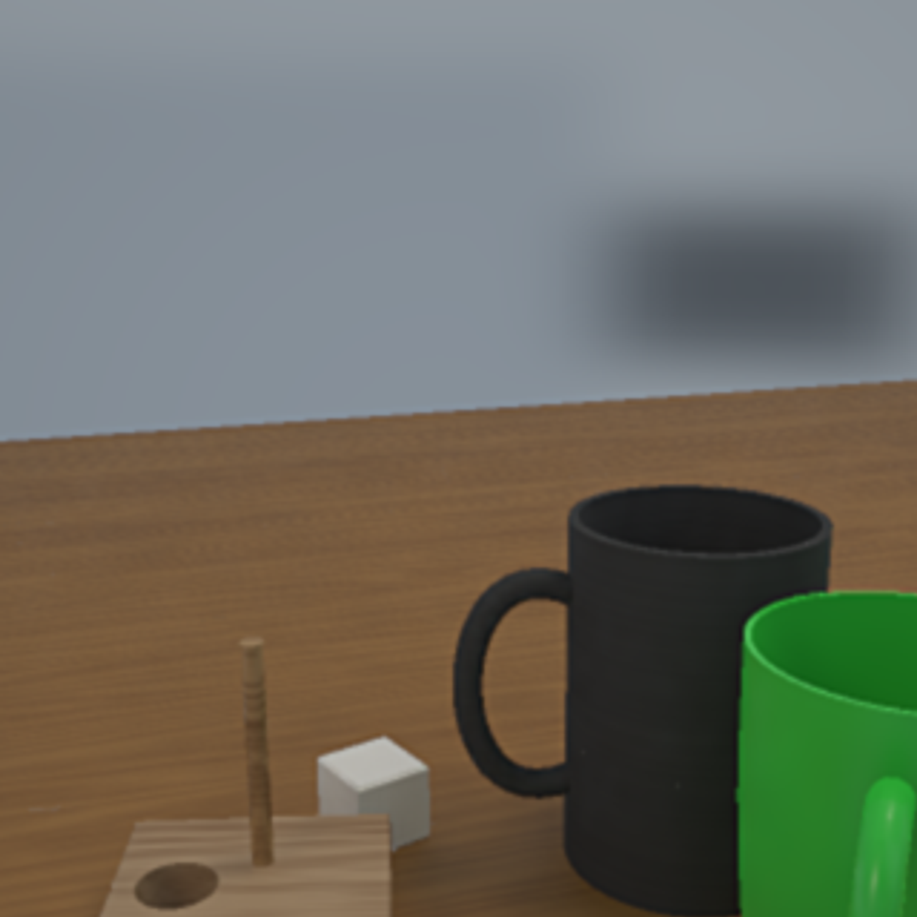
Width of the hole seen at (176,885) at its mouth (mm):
24
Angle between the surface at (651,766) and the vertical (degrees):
0
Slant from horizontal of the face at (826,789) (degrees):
89
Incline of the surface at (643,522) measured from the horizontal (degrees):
90
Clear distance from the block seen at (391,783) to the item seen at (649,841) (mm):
21
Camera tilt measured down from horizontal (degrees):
13
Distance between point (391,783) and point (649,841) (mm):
86
